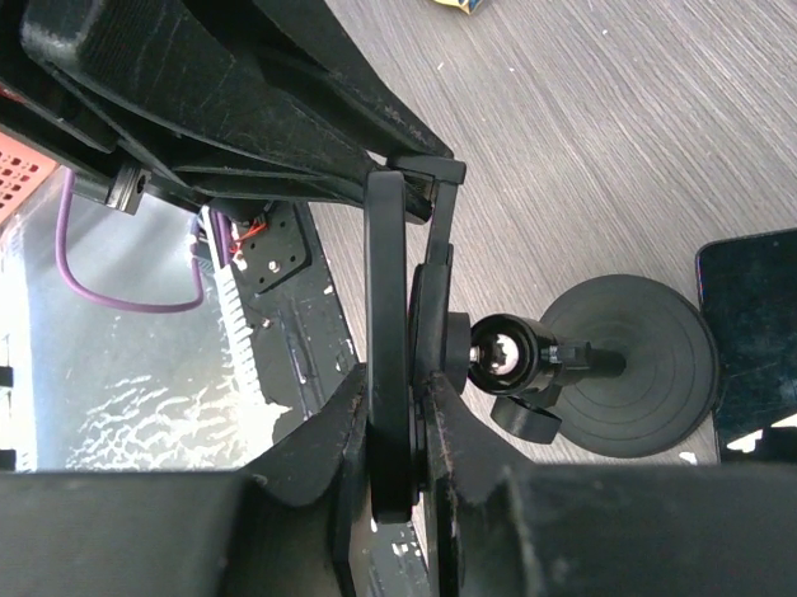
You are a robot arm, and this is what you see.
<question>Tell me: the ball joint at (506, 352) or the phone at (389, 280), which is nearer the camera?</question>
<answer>the phone</answer>
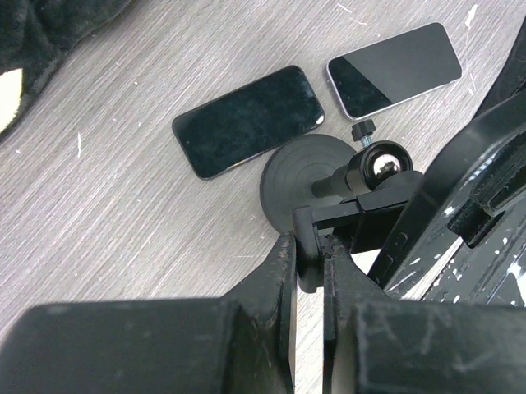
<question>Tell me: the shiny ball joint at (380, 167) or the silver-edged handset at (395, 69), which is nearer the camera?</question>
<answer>the shiny ball joint</answer>
